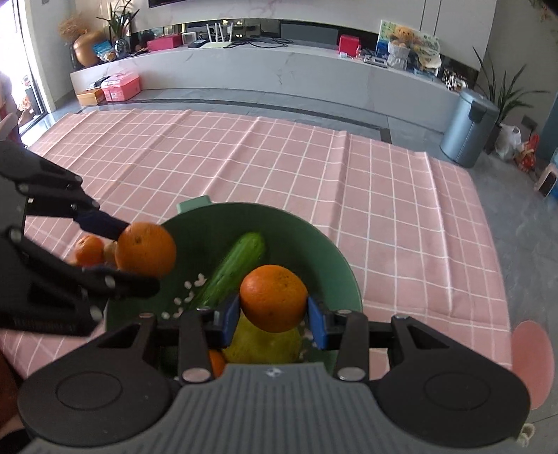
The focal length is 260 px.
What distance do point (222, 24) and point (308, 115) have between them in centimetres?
96.8

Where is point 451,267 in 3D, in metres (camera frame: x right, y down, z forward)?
(0.225, 0.050, 0.288)

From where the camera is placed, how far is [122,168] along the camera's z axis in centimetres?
39.4

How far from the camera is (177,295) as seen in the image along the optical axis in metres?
0.245

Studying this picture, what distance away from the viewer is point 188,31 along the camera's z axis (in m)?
1.490

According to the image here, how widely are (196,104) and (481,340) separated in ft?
5.466

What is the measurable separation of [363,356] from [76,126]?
804 mm

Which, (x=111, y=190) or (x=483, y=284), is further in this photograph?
(x=111, y=190)

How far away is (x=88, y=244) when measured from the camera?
25.1 cm

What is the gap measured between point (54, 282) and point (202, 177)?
0.301 m

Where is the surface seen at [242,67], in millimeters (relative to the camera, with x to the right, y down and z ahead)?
(-227, -1002, 1426)

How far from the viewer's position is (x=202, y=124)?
48.3 cm

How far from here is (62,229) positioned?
30.5 centimetres

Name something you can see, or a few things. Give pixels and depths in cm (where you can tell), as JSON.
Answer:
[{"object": "pink checked tablecloth", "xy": [279, 157], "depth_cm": 41.3}, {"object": "brownish fruit", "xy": [110, 250]}, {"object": "grey bin", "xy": [469, 125], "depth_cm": 100.2}, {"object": "bowl", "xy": [335, 256], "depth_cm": 20.6}]

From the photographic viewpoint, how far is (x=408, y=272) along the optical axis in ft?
0.932

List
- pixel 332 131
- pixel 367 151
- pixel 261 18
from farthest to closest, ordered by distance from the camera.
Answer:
pixel 261 18 > pixel 332 131 > pixel 367 151

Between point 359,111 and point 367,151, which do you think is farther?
point 359,111

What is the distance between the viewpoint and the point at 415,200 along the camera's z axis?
1.198ft
